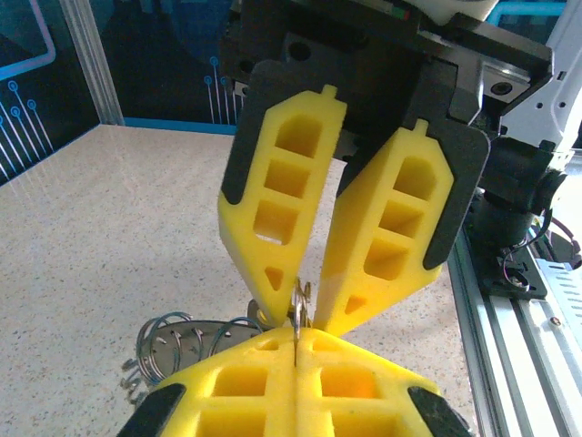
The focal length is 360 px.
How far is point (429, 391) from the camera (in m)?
0.06
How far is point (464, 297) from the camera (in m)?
0.40
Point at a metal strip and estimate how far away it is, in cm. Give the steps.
Position in the image: (87, 43)
Endpoints: (80, 66), (106, 58)
Span in the image = √((106 - 80)² + (66 - 58)²) = 27 px
Physical span ≈ 5.4 cm
Depth = focal length × physical span / span in the image = 360 × 5.4 / 27 = 72.0 cm
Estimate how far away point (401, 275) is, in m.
0.10
